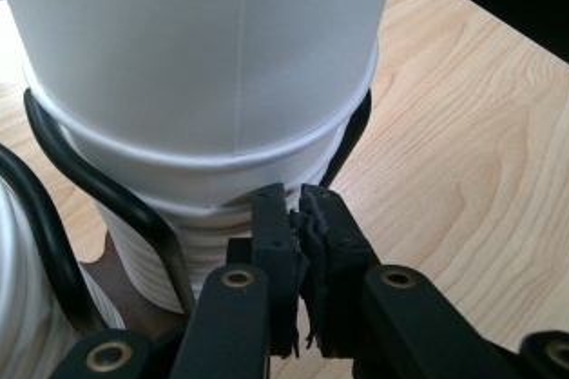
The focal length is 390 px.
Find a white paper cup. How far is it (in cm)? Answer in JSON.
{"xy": [207, 75], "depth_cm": 6.6}
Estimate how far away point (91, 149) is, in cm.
8.5
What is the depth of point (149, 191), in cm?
8.9
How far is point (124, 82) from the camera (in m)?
0.068
